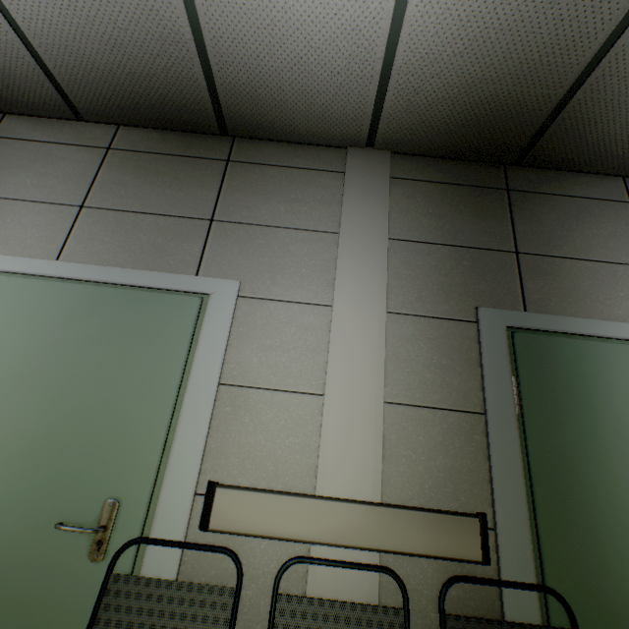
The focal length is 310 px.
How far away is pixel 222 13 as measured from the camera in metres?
1.53

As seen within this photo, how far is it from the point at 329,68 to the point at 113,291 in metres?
1.69

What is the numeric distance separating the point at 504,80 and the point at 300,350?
1.80 m

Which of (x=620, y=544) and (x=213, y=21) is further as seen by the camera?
(x=213, y=21)

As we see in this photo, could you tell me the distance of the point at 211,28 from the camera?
1.60 meters

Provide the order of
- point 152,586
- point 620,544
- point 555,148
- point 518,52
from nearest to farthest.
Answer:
point 152,586, point 620,544, point 518,52, point 555,148

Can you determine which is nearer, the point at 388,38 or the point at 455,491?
the point at 455,491

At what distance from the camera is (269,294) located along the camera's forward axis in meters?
1.77

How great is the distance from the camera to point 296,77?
1.77 m

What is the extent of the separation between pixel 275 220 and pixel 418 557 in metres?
1.86

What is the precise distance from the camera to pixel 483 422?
5.10 ft

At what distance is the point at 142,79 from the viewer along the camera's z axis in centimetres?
187

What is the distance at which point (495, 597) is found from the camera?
1304 millimetres

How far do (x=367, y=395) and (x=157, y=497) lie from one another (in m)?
1.05

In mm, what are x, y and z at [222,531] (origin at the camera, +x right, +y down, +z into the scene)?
(-387, 912, 1323)

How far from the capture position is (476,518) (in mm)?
1364

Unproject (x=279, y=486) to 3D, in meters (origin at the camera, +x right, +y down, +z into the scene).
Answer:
(-0.16, 0.78, 1.43)

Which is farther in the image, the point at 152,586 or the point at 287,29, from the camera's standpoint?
the point at 287,29

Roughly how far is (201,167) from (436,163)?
1.59 metres

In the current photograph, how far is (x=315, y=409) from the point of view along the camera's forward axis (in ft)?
5.10

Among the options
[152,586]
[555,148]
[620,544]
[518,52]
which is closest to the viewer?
[152,586]

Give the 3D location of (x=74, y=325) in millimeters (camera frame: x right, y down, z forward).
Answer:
(-1257, 59, 1645)

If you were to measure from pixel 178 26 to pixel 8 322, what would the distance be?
1.76 m
